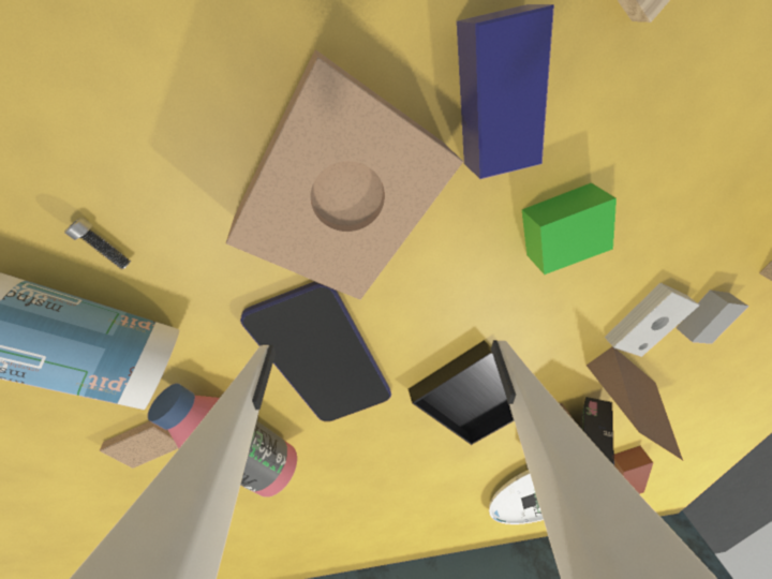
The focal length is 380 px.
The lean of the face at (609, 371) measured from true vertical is 0°.
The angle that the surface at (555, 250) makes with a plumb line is 90°.
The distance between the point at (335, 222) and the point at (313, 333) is 10.3 centimeters.
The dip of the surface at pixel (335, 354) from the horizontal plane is 0°.
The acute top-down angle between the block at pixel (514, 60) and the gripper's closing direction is 80°.
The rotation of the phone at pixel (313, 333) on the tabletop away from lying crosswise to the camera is 71°.
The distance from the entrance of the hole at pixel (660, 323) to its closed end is 0.8 centimeters.
